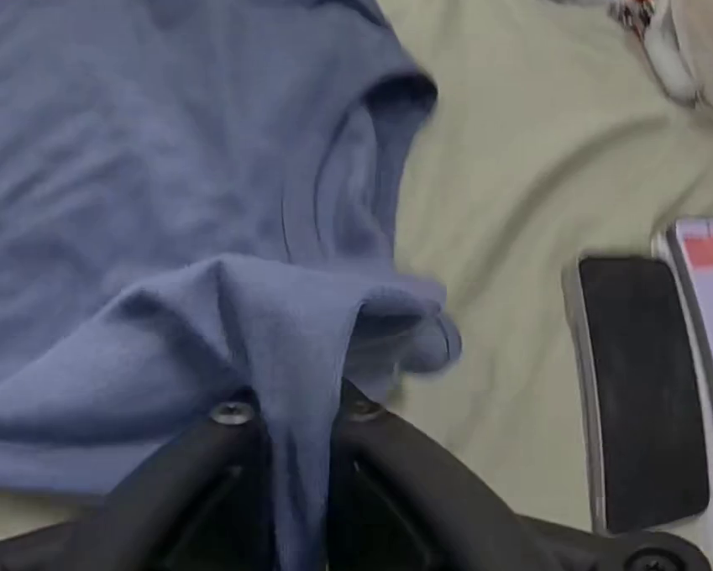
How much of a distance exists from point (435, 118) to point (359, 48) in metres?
0.076

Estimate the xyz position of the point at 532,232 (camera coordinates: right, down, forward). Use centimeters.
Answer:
(10.9, -2.9, 28.3)

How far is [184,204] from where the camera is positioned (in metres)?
0.255

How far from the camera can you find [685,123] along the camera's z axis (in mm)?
359

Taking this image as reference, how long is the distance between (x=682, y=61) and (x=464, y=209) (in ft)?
1.036

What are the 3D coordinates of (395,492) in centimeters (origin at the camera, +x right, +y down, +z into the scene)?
(0.7, 3.4, 7.4)

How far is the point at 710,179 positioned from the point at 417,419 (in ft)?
1.057

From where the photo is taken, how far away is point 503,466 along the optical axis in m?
0.222

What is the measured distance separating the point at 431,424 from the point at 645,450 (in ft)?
0.405

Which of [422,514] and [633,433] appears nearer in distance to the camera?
[422,514]

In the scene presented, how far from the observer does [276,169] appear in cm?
27.2

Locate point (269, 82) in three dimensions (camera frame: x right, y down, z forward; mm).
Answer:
(-58, -137, 299)

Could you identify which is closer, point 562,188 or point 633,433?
point 633,433

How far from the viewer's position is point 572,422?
0.770ft

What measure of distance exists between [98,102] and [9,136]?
7.0 cm

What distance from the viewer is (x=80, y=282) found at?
22.6cm

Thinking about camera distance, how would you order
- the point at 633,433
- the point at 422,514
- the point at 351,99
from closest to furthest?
the point at 422,514 → the point at 633,433 → the point at 351,99

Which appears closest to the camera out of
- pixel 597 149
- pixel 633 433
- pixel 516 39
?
pixel 633 433

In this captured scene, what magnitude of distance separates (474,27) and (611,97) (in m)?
0.137

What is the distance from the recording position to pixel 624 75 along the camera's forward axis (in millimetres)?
374

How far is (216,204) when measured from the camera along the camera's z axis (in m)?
0.257

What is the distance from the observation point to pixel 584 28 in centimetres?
39.7
